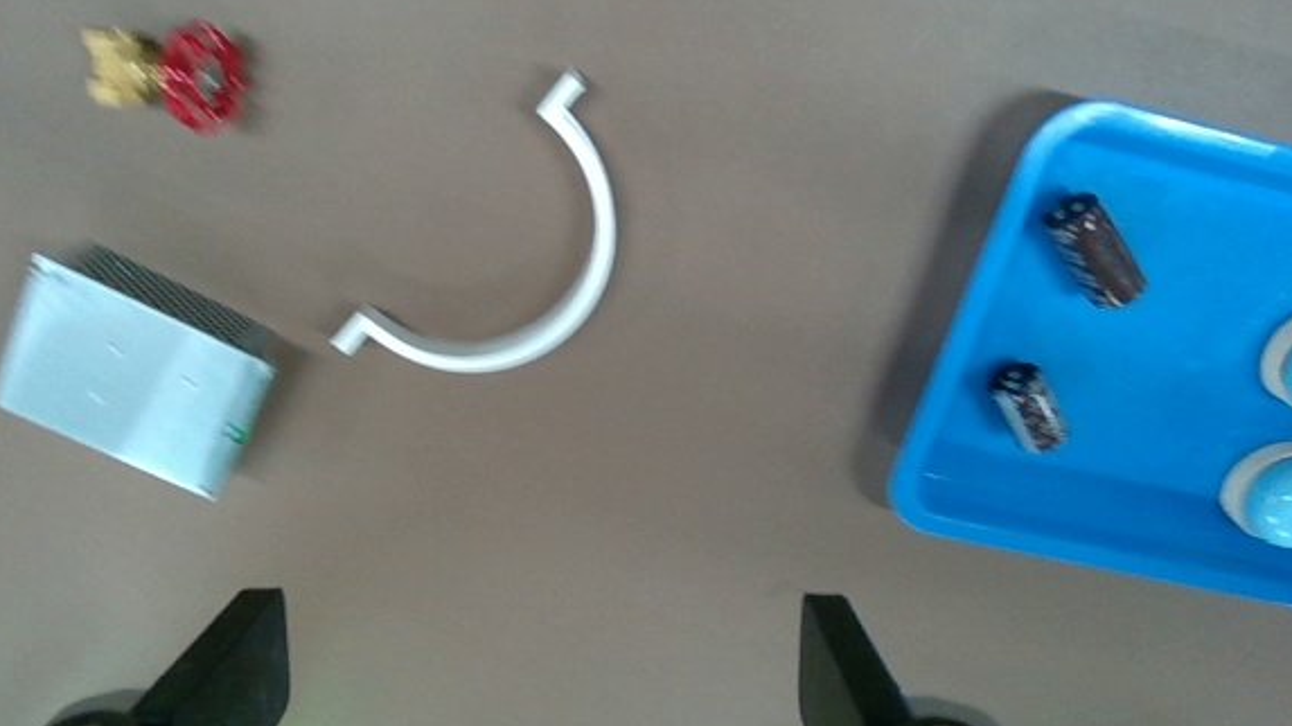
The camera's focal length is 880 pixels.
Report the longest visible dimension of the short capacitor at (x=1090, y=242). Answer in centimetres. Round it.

Around 7cm long.

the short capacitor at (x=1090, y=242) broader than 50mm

no

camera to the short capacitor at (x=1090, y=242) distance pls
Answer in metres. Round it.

Estimated at 0.46m.

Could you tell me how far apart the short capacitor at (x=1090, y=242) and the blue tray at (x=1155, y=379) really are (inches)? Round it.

Just about 5in.

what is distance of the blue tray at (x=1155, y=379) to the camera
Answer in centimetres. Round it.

I'd estimate 52cm.

